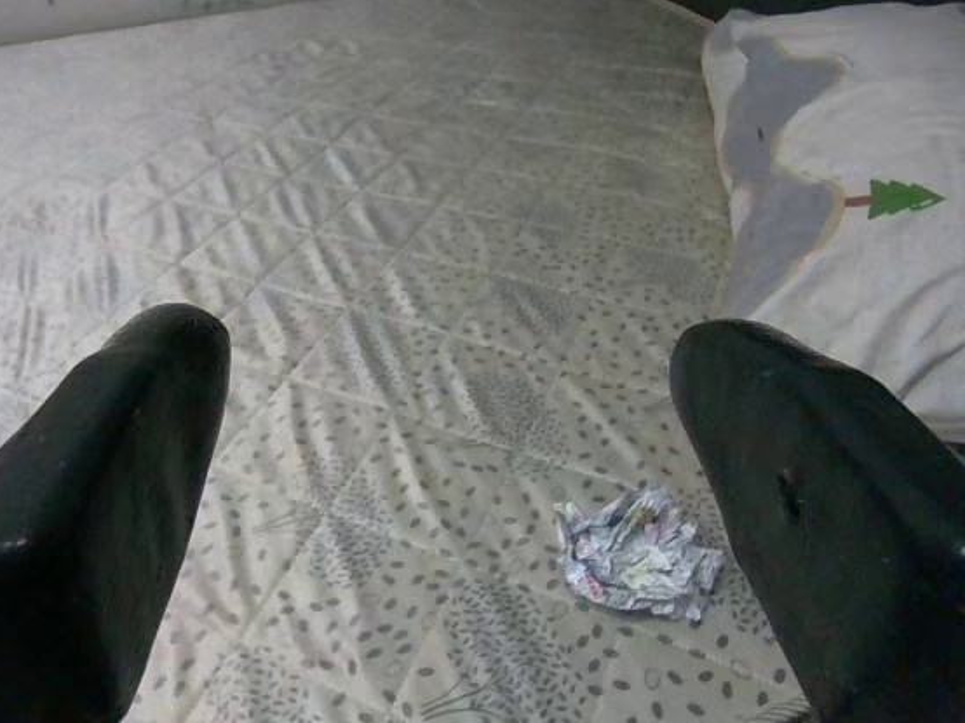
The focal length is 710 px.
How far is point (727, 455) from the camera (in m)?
0.089
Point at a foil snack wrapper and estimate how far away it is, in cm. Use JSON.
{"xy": [634, 556], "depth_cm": 41.0}
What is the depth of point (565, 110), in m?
0.923
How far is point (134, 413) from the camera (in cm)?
7.1
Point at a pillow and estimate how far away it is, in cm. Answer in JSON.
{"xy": [838, 103], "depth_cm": 59.2}
